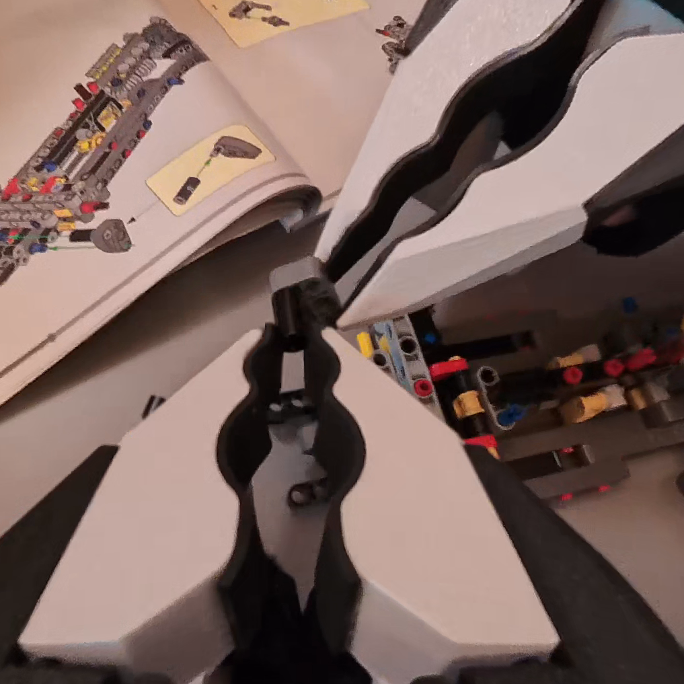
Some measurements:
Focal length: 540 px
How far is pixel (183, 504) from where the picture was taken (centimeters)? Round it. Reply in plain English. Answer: Relative to the camera, pixel (183, 504) sits at a depth of 8 centimetres.
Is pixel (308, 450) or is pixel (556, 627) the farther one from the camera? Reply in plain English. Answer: From the camera's viewpoint, the farther of pixel (308, 450) and pixel (556, 627) is pixel (308, 450).
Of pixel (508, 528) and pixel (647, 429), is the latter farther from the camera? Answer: Yes
